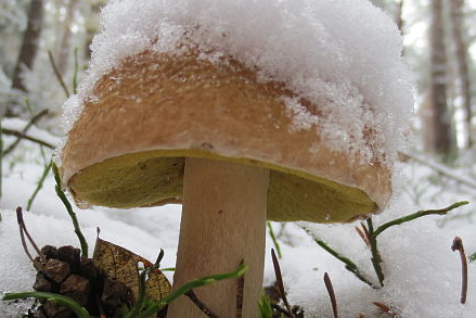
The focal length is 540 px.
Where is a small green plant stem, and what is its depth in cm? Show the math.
Location: (417, 216)
Edge pixels: (373, 232), (467, 201)
Size in the image = sqrt((467 - 373)^2 + (232 - 201)^2) = 99 px
Real size: about 3.7 cm
Depth = focal length * real size / size in the image = 540 * 3.7 / 99 = 20.2 cm
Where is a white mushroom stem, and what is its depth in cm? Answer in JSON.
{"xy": [217, 252], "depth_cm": 20.4}
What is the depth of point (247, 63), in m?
0.17
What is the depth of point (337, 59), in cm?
17.4
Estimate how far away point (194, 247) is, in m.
0.21
